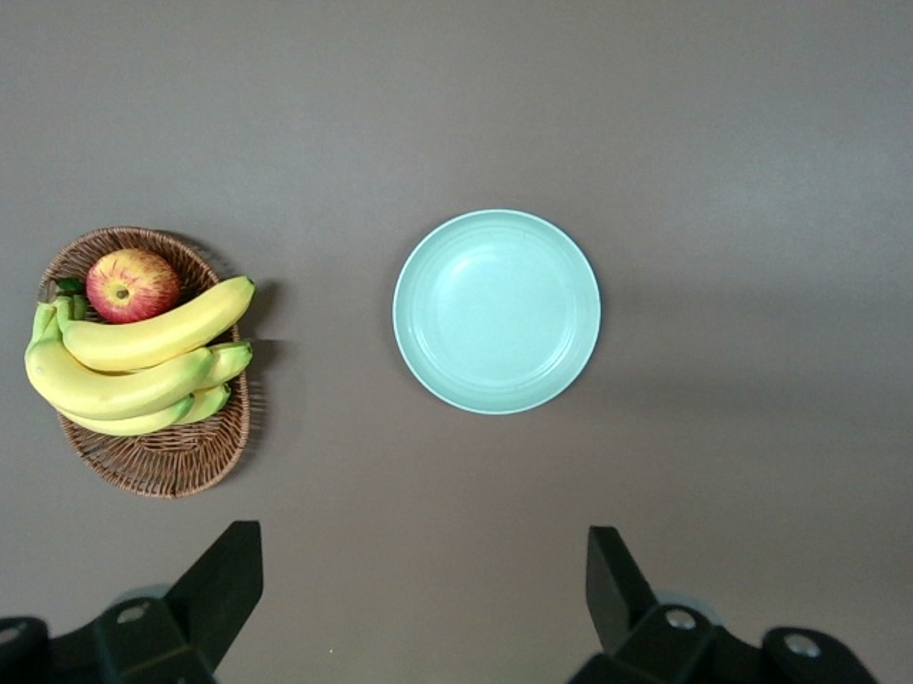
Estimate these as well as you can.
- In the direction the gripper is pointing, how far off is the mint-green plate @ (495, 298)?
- 39cm
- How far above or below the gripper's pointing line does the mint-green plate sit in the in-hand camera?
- 8cm up
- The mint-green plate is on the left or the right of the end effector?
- Right
